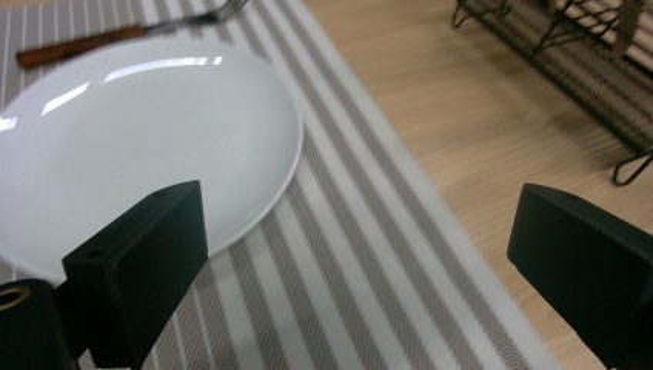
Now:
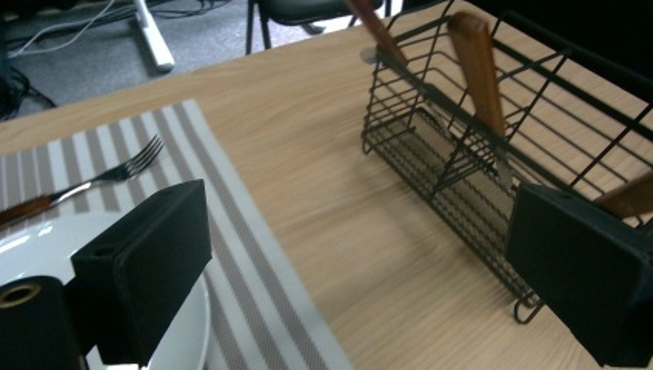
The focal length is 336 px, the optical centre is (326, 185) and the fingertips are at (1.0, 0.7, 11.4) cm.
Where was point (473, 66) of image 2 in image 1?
out of view
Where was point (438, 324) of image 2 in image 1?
[528, 175]
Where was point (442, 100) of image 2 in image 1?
out of view
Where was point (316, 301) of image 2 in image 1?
[404, 139]
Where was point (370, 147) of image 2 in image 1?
[464, 16]
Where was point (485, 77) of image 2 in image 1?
out of view
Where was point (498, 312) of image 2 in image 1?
[594, 174]
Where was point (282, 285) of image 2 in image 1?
[370, 123]
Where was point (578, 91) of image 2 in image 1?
out of view
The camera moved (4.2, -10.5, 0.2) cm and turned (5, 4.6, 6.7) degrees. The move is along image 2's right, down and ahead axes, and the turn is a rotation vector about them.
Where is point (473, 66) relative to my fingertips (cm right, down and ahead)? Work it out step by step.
Match in image 1: out of view, so can't triangulate
Depth by eye ~ 14.7 cm
Right of the camera = (x - centre x) * depth / focal length = (473 - 326) * 14.7 / 336 = 6.4 cm
Down from the camera = (y - centre y) * depth / focal length = (66 - 185) * 14.7 / 336 = -5.2 cm
Offset = (right, down, depth) - fingertips = (6.4, -5.2, 14.7) - (1.0, 0.7, 11.4) = (5.4, -5.9, 3.3) cm
Between the fingers? no
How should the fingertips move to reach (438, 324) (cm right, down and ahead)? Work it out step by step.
Match in image 1: (528, 175)
Lens distortion: small
Corrected for the turn = (528, 175) rotated by (-5, -4.6, -6.7) degrees = (492, 183)
Parallax in y = 183 - 324 = -141 px
Pixels from centre = 183 - 185 = -2 px
Depth = (focal length * move down - pixels from centre * move ahead) / parallax = (336 * (-10.5) - (-2) * 0.2) / (-141) = (-3528 - (-0.4)) / (-141) = -3527.6 / (-141) = 25.0 cm
Right of the camera = (x - centre x) * depth / focal length = (438 - 326) * 25.0 / 336 = 8.3 cm
Down from the camera = (y - centre y) * depth / focal length = (324 - 185) * 25.0 / 336 = 10.3 cm
Offset = (right, down, depth) - fingertips = (8.3, 10.3, 25.0) - (1.0, 0.7, 11.4) = (7.3, 9.6, 13.6) cm
Between the fingers? no
